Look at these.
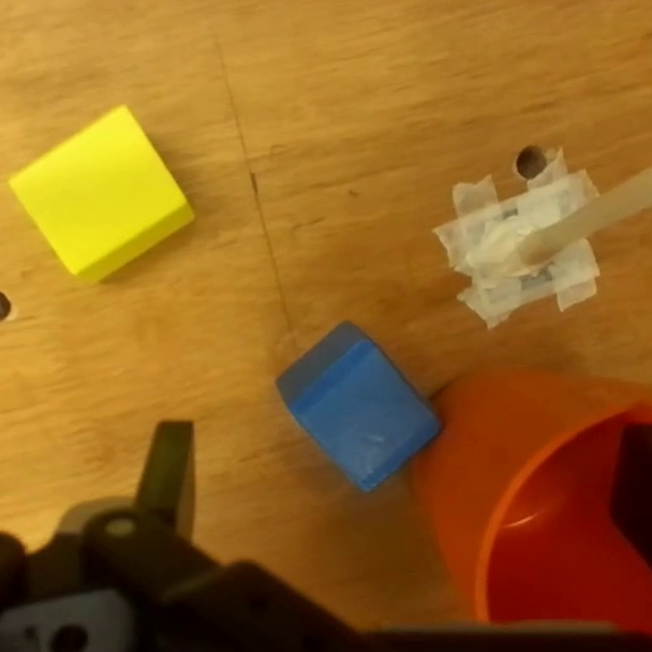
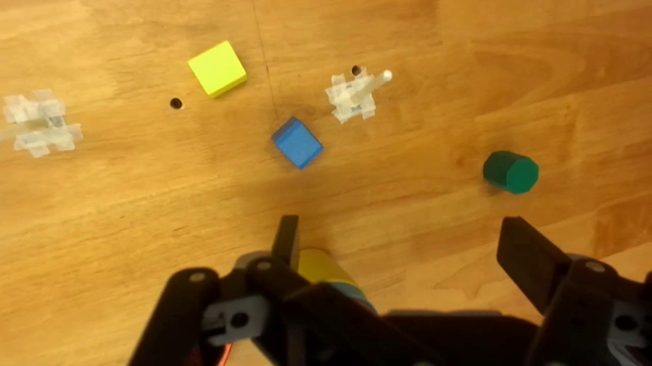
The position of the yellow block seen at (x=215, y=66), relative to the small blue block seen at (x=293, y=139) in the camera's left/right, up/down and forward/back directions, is 55 millimeters left, 51 millimeters up and 31 millimeters back.
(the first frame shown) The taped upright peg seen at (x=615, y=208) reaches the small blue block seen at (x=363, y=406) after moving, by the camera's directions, 48 millimeters left, 45 millimeters down and 38 millimeters forward.
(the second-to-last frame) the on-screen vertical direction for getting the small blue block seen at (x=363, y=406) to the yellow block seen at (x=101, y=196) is up
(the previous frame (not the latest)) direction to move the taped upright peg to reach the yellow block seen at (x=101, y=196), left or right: left
